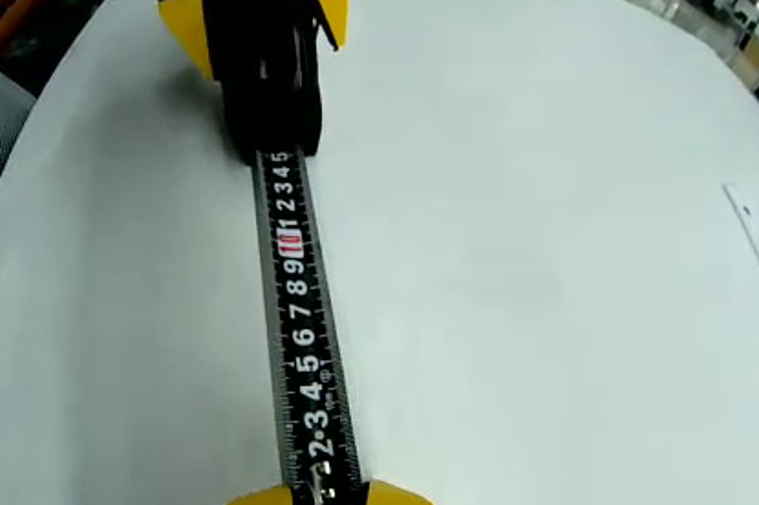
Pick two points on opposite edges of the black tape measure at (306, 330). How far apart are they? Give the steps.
Real span ≈ 2.2 cm
Edges: (270, 337), (332, 326)
Apparent span = √((332 - 270)² + (337 - 326)²) = 63 px
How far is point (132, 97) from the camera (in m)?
0.210
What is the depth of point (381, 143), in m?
0.189
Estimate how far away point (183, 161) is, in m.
0.184
